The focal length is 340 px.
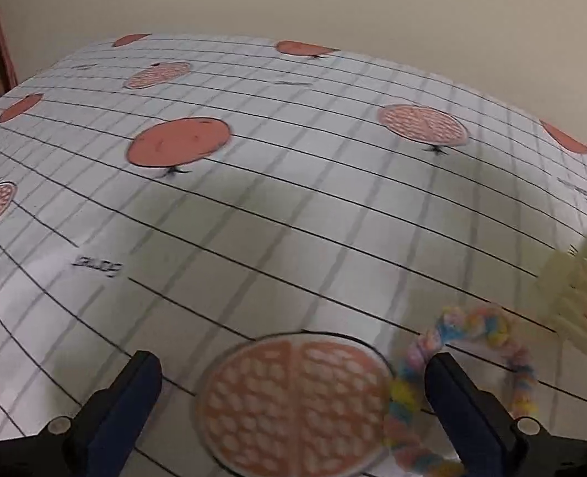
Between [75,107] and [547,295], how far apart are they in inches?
15.72

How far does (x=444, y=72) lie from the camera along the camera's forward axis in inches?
12.44

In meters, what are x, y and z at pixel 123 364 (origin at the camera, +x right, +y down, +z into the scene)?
(-0.067, 0.048, 0.114)

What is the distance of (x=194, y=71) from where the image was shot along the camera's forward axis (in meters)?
0.30

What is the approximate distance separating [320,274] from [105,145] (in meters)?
0.18

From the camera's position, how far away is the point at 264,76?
280mm

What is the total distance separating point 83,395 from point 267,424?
7.4 cm

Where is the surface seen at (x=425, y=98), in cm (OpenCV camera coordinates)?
(11.6, -12.5, 26.5)

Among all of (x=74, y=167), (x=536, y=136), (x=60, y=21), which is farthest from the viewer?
(x=60, y=21)

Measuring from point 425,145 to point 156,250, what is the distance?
180 millimetres

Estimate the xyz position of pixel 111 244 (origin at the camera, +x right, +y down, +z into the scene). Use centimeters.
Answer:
(-9.2, 0.2, 15.4)

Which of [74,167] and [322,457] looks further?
[74,167]

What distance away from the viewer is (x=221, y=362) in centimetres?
11.7

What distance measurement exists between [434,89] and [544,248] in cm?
19.2

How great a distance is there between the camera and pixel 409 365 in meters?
0.11

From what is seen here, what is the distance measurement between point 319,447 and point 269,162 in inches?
5.96

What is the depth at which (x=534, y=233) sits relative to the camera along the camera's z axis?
164mm

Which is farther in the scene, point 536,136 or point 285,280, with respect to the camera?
point 536,136

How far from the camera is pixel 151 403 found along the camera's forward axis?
9.8cm

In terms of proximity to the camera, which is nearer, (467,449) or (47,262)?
(467,449)

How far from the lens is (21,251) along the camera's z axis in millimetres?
149

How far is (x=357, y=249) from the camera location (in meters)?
0.15

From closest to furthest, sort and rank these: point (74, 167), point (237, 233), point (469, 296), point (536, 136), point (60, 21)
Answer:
point (469, 296), point (237, 233), point (74, 167), point (536, 136), point (60, 21)
